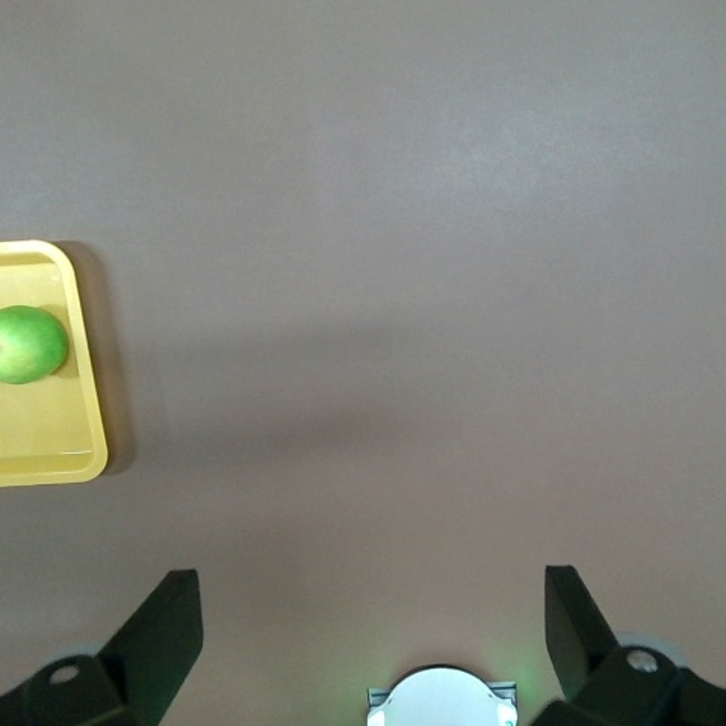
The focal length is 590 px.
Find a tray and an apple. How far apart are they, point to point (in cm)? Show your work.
Tray: at (14, 454), depth ≈ 67.0 cm
Apple: at (17, 347), depth ≈ 57.7 cm
Difference across the image ≈ 13.9 cm
Depth difference = 67.0 - 57.7 = 9.3 cm
Distance = sqrt(difference across the image^2 + depth difference^2) = sqrt(13.9^2 + 9.3^2) = 16.7 cm
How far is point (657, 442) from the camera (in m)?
0.657
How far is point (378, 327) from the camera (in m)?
0.632
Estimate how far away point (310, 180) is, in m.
0.599
